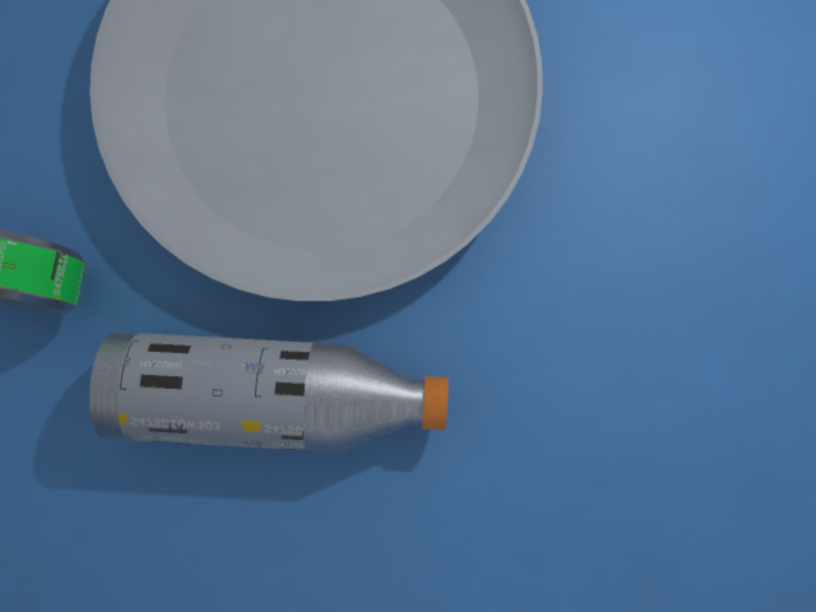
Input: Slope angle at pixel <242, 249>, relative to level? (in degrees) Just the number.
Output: 36
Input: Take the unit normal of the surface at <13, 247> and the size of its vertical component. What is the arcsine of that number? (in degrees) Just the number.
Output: 58
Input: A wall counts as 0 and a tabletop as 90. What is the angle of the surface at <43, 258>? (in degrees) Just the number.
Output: 36
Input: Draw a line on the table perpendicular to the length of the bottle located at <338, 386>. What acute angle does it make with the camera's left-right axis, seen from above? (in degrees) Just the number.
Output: 88
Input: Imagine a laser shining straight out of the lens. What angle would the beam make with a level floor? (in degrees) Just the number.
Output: 82
